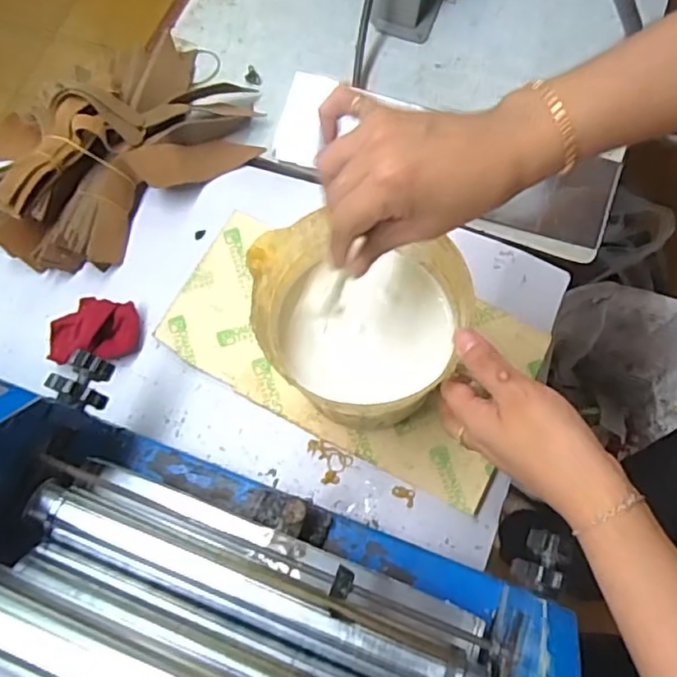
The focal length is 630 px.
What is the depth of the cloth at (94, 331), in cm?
55.1
